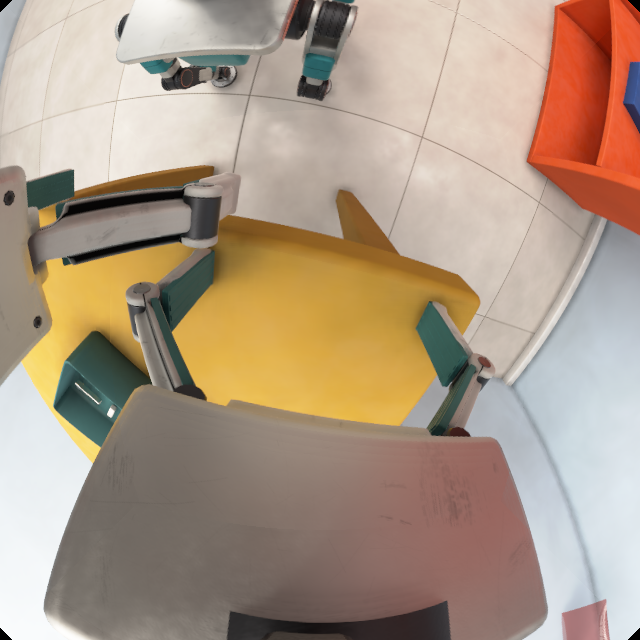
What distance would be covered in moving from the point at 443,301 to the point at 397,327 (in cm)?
3.8

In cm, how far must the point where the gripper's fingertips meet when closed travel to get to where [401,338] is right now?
7.0

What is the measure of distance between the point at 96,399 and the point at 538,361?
175.8cm

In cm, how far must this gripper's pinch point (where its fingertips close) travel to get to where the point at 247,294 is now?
5.0

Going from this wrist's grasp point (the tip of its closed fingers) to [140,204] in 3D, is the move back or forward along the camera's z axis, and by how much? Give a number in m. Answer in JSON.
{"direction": "back", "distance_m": 0.094}

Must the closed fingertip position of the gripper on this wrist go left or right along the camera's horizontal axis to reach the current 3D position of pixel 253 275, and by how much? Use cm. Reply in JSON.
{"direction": "left", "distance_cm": 4.4}

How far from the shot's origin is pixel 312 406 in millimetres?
237

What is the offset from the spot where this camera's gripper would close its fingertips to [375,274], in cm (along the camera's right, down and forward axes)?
(3.4, -0.9, -0.7)

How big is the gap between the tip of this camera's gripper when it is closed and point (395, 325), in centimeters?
5.9

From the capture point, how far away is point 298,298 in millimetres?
175

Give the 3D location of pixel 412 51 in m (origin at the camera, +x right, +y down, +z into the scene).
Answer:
(0.312, -0.905, 0.535)

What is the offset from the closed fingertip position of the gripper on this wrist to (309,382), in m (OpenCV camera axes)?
(-0.010, 0.072, 0.047)

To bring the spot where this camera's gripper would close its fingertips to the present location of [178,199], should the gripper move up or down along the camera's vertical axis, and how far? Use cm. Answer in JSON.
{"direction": "up", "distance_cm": 2.8}

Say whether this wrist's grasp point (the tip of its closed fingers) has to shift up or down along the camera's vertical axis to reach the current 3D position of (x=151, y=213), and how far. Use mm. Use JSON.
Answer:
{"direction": "up", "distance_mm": 19}

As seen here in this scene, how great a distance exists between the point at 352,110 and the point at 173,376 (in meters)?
0.946

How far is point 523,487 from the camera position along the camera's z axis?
72.6 cm

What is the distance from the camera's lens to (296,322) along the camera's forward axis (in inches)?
7.30

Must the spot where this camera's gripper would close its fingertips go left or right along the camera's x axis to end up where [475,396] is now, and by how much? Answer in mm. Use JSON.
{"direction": "right", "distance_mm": 73}

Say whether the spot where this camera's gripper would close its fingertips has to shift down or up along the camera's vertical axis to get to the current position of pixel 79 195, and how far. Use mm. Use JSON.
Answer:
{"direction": "up", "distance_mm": 182}

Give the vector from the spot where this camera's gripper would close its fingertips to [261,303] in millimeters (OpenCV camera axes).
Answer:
(-41, 8, 6)
